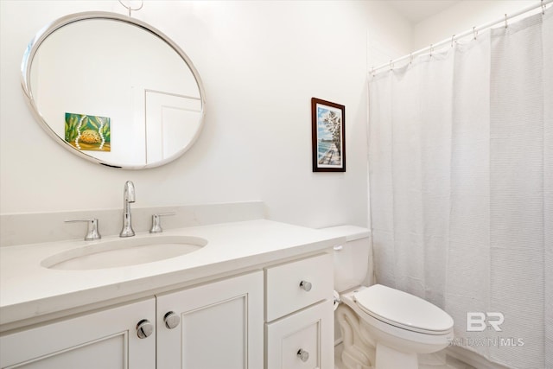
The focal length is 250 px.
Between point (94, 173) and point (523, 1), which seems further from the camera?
point (523, 1)

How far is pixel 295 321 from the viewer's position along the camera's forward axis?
0.83 meters

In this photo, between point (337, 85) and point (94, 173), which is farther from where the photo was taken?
point (337, 85)

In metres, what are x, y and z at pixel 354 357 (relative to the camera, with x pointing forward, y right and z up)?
(1.52, 0.47, -1.05)

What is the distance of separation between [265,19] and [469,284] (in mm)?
1912

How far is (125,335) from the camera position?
547mm

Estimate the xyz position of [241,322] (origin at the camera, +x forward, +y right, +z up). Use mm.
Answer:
(715, -100, -394)

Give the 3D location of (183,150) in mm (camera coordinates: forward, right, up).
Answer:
(1127, -418, 152)

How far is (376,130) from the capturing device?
195cm

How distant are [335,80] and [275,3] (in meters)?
0.62

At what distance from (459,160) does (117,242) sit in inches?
70.8

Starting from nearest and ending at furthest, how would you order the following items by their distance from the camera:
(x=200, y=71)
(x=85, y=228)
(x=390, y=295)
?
(x=85, y=228)
(x=200, y=71)
(x=390, y=295)

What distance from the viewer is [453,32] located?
213 cm

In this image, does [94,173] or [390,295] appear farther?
[390,295]

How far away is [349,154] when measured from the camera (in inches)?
73.9

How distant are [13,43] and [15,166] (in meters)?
0.41

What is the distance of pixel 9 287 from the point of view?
1.64 ft

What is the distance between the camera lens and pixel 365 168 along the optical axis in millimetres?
1993

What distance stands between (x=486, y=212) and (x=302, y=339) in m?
1.25

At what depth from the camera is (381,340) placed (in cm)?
129

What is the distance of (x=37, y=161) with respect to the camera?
87 cm

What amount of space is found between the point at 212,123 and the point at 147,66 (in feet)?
1.15

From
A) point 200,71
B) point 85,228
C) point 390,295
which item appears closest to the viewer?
point 85,228
